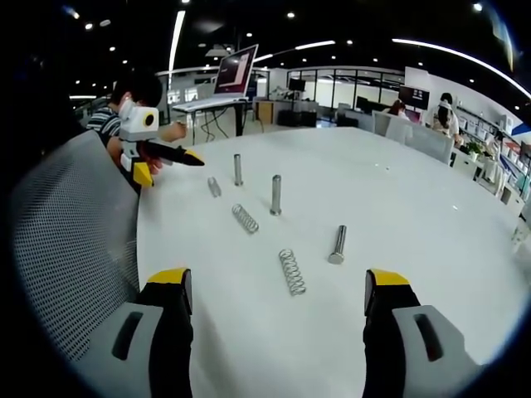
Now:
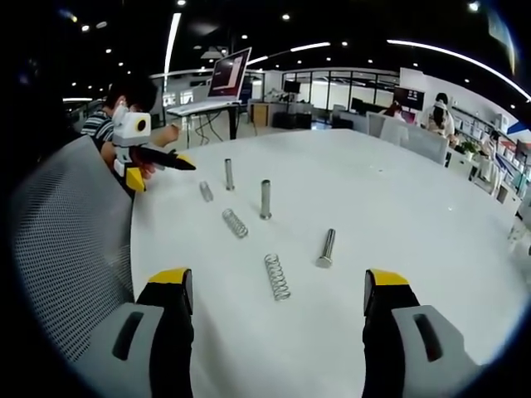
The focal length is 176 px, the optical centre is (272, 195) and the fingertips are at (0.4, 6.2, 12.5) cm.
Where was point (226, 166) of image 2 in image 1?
[236, 161]
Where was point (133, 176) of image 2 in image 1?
[140, 170]
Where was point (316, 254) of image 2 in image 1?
[328, 251]
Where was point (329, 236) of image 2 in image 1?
[340, 232]
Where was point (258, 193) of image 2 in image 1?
[268, 189]
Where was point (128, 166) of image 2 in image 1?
[135, 160]
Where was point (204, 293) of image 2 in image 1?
[205, 293]
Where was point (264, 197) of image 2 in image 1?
[274, 193]
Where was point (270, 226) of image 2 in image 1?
[281, 222]
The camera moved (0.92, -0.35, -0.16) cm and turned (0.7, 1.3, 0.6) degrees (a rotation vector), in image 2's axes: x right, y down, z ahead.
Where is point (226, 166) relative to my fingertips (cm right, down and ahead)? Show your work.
Same point in image 1: (236, 161)
Lens distortion: small
Corrected for the turn = (236, 161) rotated by (-0.7, -1.3, -0.6) degrees = (232, 163)
Shift in x = 232 - 226 = 6 px, too small to triangulate
Depth ~ 30.1 cm
Right of the camera ~ -8.0 cm
Down from the camera ~ -5.2 cm
Offset = (right, down, depth) - fingertips = (-8.0, -5.2, 30.1) - (0.4, 6.2, 12.5) = (-8.4, -11.4, 17.6) cm
Would the fingertips close on that exact spot? no
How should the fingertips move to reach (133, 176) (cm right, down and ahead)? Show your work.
Same point in image 1: (140, 170)
Lens distortion: too large to triangulate
Depth ~ 19.3 cm
Right of the camera ~ -20.0 cm
Down from the camera ~ -2.8 cm
Offset = (right, down, depth) - fingertips = (-20.0, -2.8, 19.3) - (0.4, 6.2, 12.5) = (-20.4, -9.0, 6.8) cm
Would the fingertips close on that exact spot? no
